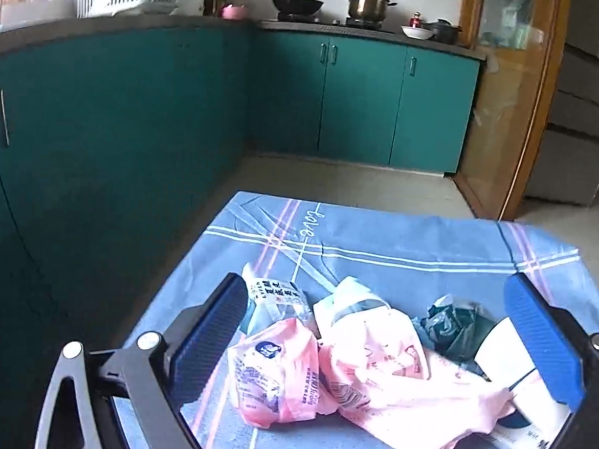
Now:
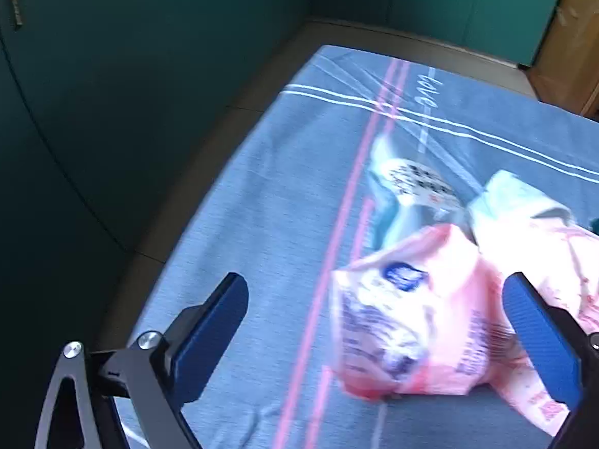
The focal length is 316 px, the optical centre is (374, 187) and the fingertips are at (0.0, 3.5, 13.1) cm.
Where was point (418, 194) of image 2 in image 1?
[266, 297]
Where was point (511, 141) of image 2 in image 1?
[374, 254]
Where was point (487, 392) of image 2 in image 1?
[336, 417]
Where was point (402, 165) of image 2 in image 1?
[258, 281]
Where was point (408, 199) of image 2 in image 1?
[260, 301]
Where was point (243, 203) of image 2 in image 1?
[174, 307]
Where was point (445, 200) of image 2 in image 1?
[288, 300]
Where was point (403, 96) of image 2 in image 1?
[290, 230]
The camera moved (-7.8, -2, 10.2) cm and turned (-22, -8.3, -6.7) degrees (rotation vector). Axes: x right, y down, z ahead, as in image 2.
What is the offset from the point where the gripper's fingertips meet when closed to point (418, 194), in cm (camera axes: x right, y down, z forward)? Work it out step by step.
Match in image 1: (266, 297)
Lens distortion: too large to triangulate
Depth ≈ 15.5 cm
Right of the camera = (x − centre x) × depth ÷ focal length = (418 − 374) × 15.5 ÷ 316 = 2.2 cm
Down from the camera = (y − centre y) × depth ÷ focal length = (194 − 187) × 15.5 ÷ 316 = 0.3 cm
Offset = (right, down, depth) − fingertips = (2.2, 0.3, 15.5) − (0.0, 3.5, 13.1) = (2.2, -3.2, 2.4) cm
Between the fingers? no
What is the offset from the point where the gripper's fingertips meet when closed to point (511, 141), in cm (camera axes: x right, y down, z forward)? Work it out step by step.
Match in image 1: (374, 254)
Lens distortion: too large to triangulate
Depth ≈ 28.9 cm
Right of the camera ≈ 13.6 cm
Down from the camera ≈ -4.5 cm
Offset = (right, down, depth) − fingertips = (13.6, -4.5, 28.9) − (0.0, 3.5, 13.1) = (13.6, -8.0, 15.8) cm
Between the fingers? no
